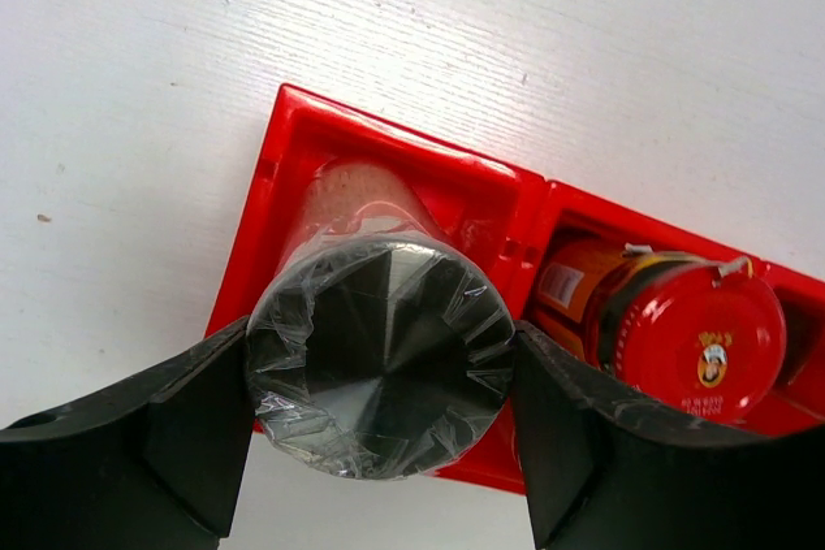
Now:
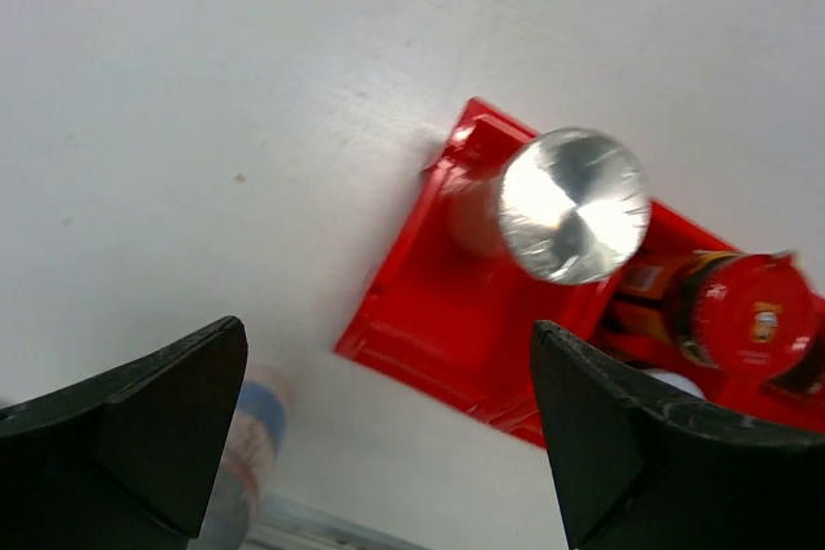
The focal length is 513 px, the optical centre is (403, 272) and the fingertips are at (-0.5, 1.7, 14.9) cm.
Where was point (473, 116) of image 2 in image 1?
[289, 108]
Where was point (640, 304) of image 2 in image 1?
[561, 323]
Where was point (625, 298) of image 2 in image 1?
[545, 309]
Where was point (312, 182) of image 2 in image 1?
[138, 208]
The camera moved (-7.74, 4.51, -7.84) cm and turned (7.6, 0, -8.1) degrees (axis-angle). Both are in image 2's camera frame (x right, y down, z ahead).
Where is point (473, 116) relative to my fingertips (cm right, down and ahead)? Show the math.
Same point in image 1: (289, 108)
Lens distortion: small
With the camera's turn undone = (289, 108) rotated by (-7.6, 0, 8.1) degrees = (312, 166)
Parallax in x = 312 - 473 = -161 px
Pixels from centre = 312 - 403 = -91 px
Depth = (focal length × move right - pixels from centre × move ahead) / parallax = (513 × (-7.74) - (-91) × (-7.84)) / (-161) = (-3970.62 - 713.44) / (-161) = -4684.06 / (-161) = 29.1 cm
Right of the camera = (x - centre x) × depth / focal length = (473 - 403) × 29.1 / 513 = 4.0 cm
Down from the camera = (y - centre y) × depth / focal length = (116 - 272) × 29.1 / 513 = -8.8 cm
From the fingertips = (right, down, depth) - fingertips = (4.0, -8.8, 29.1) - (-0.5, 1.7, 14.9) = (4.5, -10.5, 14.2) cm
Between the fingers? no
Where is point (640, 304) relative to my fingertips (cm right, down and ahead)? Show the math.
Same point in image 1: (561, 323)
Lens distortion: small
With the camera's turn undone = (561, 323) rotated by (-7.6, 0, 8.1) degrees = (551, 415)
Parallax in y = 415 - 304 = 111 px
Pixels from centre = 415 - 272 = 143 px
Depth = (focal length × move down - pixels from centre × move ahead) / parallax = (513 × 4.51 - 143 × (-7.84)) / 111 = (2313.63 - (-1121.12)) / 111 = 3434.75 / 111 = 30.9 cm
Right of the camera = (x - centre x) × depth / focal length = (640 - 403) × 30.9 / 513 = 14.3 cm
Down from the camera = (y - centre y) × depth / focal length = (304 - 272) × 30.9 / 513 = 1.9 cm
From the fingertips = (right, down, depth) - fingertips = (14.3, 1.9, 30.9) - (-0.5, 1.7, 14.9) = (14.8, 0.2, 16.0) cm
Between the fingers? no
